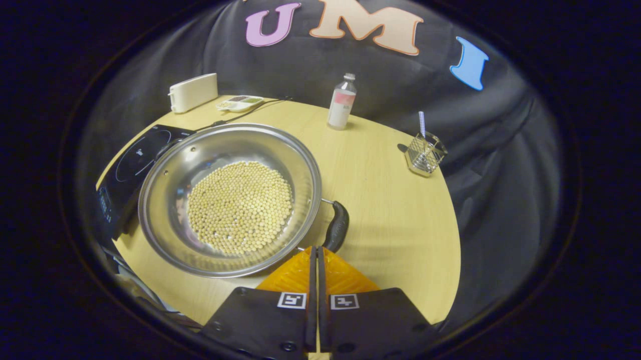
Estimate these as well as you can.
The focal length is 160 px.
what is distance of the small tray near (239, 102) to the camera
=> 474 millimeters.
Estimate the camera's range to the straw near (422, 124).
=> 358 millimeters.
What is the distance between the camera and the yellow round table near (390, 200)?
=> 305 millimeters.
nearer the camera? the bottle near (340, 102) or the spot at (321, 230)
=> The spot at (321, 230).
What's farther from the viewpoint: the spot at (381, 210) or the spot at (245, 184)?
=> The spot at (381, 210).
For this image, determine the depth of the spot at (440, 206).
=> 322 millimeters.
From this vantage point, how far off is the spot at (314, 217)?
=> 161 millimeters.
